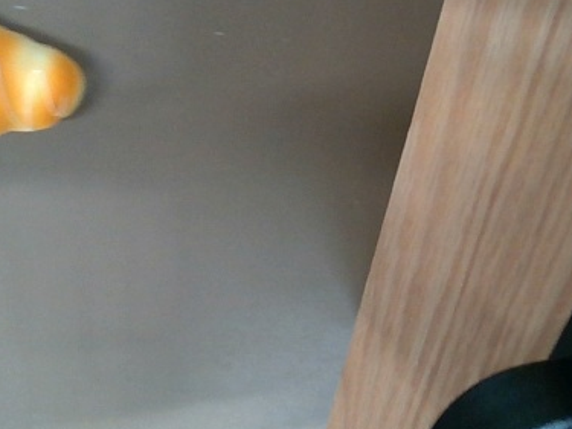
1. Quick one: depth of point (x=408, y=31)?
34.6 cm.
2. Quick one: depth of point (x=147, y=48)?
31.2 cm.
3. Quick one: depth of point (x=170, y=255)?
38.3 cm.
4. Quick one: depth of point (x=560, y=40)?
13.1 cm.
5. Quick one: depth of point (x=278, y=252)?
40.5 cm.
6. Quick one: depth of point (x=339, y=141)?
37.3 cm.
